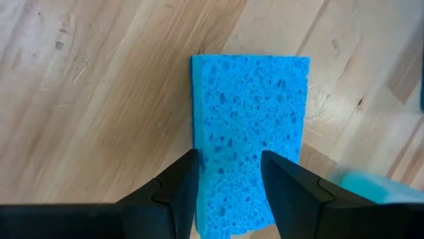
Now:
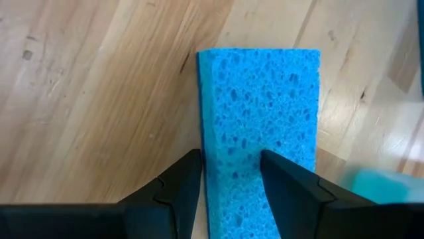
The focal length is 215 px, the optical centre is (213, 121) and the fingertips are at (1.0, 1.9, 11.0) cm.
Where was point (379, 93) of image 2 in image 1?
[377, 101]
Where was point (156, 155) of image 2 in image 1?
[163, 141]
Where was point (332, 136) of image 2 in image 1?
[326, 138]
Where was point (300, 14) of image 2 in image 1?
[306, 22]
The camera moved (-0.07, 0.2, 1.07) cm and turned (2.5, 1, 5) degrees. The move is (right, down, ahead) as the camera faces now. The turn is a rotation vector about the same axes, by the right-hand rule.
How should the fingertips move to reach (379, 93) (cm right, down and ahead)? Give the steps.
In image 1: (377, 101)
Lens distortion: small, but the parallax is too slight for a reliable depth
Depth by eye ≈ 15.6 cm
Right of the camera ≈ 12.2 cm
Down from the camera ≈ -2.1 cm
Offset = (right, down, depth) − fingertips = (12.2, -2.1, 15.6) − (1.0, 1.9, 11.0) = (11.2, -4.0, 4.6) cm
Would the fingertips close on that exact spot? no
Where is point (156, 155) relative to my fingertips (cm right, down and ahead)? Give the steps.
In image 1: (163, 141)
Lens distortion: small
Corrected for the turn = (163, 141) rotated by (-2.5, -1, -5) degrees = (161, 155)
Parallax in x = 161 − 156 = 5 px, too small to triangulate
Depth by eye ≈ 9.6 cm
Right of the camera = (x − centre x) × depth / focal length = (156 − 213) × 9.6 / 215 = -2.5 cm
Down from the camera = (y − centre y) × depth / focal length = (155 − 121) × 9.6 / 215 = 1.5 cm
Offset = (right, down, depth) − fingertips = (-2.5, 1.5, 9.6) − (1.0, 1.9, 11.0) = (-3.5, -0.4, -1.4) cm
Would the fingertips close on that exact spot? maybe
